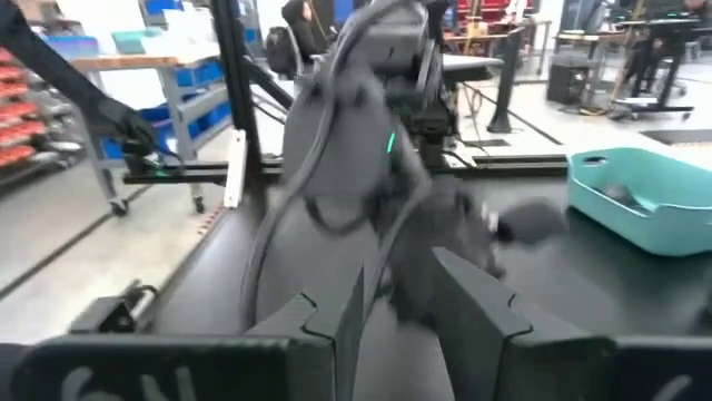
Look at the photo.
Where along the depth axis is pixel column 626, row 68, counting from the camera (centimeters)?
Approx. 429.0 cm.
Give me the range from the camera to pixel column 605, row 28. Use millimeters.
Approx. 4317 mm.
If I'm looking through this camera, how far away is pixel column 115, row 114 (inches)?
Approx. 27.2 in.
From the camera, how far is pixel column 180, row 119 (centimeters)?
Approx. 206.8 cm.
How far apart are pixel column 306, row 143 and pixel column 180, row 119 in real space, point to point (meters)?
Approx. 2.177 m.
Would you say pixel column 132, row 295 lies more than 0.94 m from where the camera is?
Nope.
